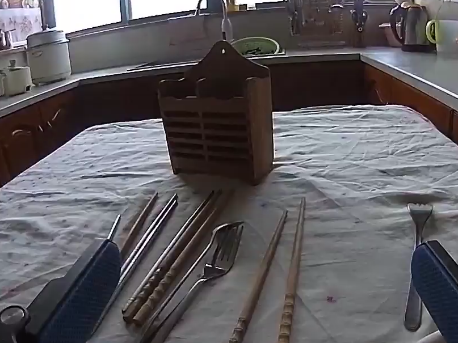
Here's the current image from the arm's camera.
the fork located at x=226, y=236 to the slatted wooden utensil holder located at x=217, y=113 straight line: 17.0cm
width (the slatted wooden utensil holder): 15.7cm
